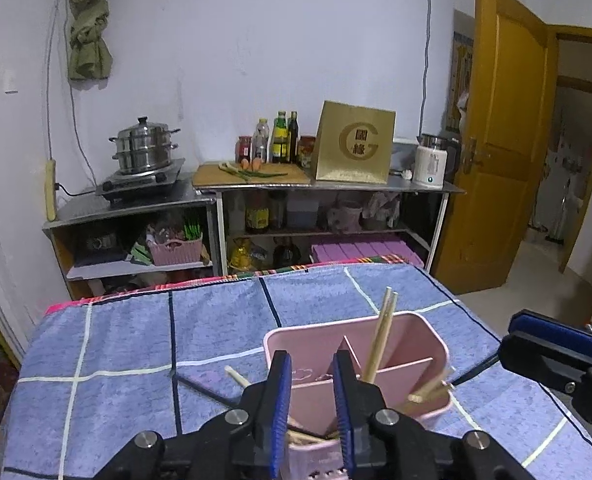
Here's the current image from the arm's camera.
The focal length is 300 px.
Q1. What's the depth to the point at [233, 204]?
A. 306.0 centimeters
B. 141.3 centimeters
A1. B

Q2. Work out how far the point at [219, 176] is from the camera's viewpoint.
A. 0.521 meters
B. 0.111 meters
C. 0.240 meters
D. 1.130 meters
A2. D

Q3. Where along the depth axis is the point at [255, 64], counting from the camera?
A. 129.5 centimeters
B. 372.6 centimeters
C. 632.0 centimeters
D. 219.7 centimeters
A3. A

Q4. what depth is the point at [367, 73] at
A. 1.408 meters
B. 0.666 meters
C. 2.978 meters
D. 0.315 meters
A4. A

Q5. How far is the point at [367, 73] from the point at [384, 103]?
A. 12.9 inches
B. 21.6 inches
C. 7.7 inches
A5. C

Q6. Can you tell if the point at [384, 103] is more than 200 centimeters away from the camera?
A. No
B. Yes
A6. A

